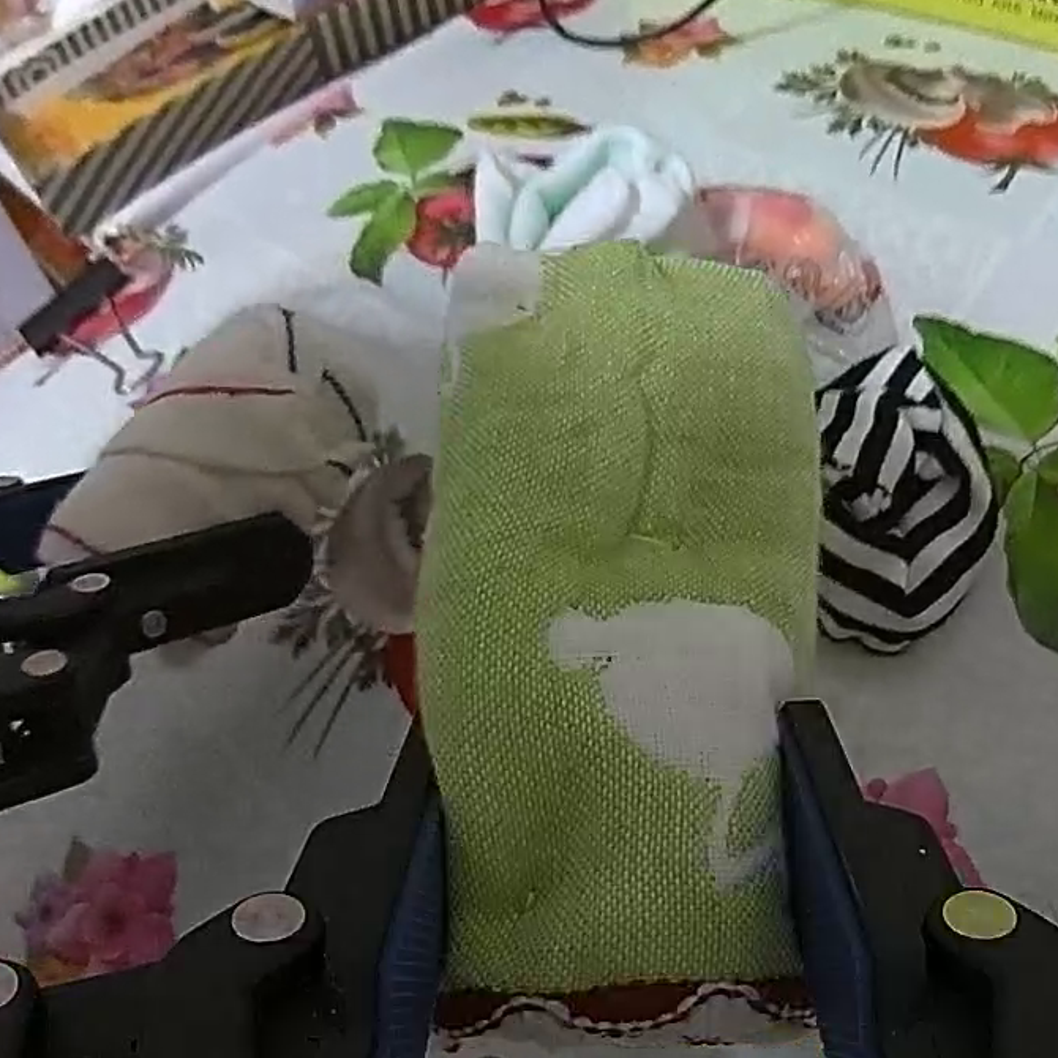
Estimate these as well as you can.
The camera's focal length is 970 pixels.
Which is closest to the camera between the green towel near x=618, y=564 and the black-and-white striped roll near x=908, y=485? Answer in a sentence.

Weighing the green towel near x=618, y=564 against the black-and-white striped roll near x=908, y=485 for camera distance, the nearer is the green towel.

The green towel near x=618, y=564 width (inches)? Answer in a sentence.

The estimated width of the green towel near x=618, y=564 is 1.9 in.

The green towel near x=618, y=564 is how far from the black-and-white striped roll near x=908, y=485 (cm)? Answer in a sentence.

As the crow flies, the black-and-white striped roll near x=908, y=485 to the green towel near x=618, y=564 is 10.4 cm.

